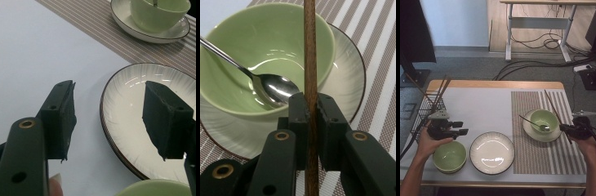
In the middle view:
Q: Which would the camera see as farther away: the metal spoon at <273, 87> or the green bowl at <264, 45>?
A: the green bowl
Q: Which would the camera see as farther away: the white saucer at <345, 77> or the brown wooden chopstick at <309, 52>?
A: the white saucer
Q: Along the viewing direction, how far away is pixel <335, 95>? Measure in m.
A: 0.194 m
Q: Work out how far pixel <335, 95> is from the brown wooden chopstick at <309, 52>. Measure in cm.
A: 10.5 cm
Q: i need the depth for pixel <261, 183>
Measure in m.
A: 0.048 m
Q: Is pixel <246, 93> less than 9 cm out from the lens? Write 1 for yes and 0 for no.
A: 0
